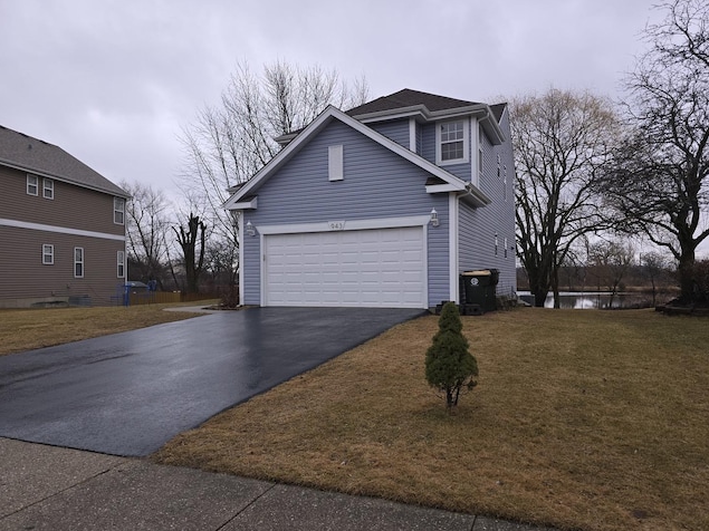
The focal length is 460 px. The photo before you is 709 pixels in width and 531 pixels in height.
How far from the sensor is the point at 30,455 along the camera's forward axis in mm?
3621

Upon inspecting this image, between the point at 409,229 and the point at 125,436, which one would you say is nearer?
the point at 125,436

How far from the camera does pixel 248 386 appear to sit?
5291mm

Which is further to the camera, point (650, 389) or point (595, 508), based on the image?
point (650, 389)

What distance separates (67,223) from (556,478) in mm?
26381

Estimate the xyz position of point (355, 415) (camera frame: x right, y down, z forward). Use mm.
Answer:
(10, 1361, 4137)

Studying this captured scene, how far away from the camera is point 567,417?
400 cm

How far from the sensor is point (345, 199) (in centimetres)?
1293

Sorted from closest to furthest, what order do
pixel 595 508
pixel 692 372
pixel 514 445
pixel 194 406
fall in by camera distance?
pixel 595 508, pixel 514 445, pixel 194 406, pixel 692 372

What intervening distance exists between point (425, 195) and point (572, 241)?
2078 centimetres

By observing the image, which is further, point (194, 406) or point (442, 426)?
point (194, 406)

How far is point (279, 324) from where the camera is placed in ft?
33.3

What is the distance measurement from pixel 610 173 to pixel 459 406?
35.2 ft

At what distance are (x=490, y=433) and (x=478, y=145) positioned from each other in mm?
12014

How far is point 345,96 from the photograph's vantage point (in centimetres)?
2630

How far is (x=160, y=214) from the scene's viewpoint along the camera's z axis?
49.8 m

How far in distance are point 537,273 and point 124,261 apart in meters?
26.0

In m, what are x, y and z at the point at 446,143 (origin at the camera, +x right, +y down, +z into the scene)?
(2.87, -3.83, 14.30)

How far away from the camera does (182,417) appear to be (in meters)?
4.32

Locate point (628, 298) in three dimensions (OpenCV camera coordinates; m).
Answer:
(21.53, 2.59, 35.90)

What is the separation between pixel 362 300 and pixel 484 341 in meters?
5.50

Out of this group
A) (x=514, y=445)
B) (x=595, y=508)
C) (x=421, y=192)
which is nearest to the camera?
(x=595, y=508)

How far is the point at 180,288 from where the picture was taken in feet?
149
